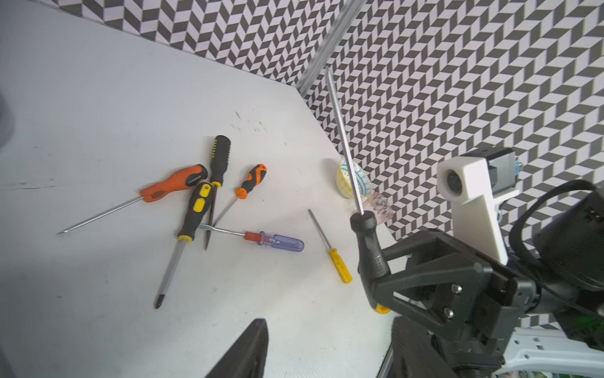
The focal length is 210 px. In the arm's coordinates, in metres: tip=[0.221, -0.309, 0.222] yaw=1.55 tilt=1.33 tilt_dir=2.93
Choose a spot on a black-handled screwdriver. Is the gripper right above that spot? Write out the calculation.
Black-handled screwdriver: at (369, 243)
Going straight down, the gripper lands: below the image
Error right in the image: about 0.057 m
Error up in the image: about 0.066 m
Image right, in the arm's axes = (cos(yaw), sin(yaw)) = (cos(1.55), sin(1.55)) = (0.021, 1.000)
Image up, in the arm's axes = (-sin(yaw), cos(yaw)) = (-1.000, 0.021)
Move = error right * image right + error up * image up = 0.057 * (0.021, 1.000) + 0.066 * (-1.000, 0.021) = (-0.065, 0.058) m
Target = tip + move = (0.221, -0.309) + (-0.065, 0.058) = (0.156, -0.251) m
Length of the move = sqrt((-0.065)^2 + 0.058^2) = 0.087 m
Lined up (within 0.02 m)? 0.087 >= 0.02, so no
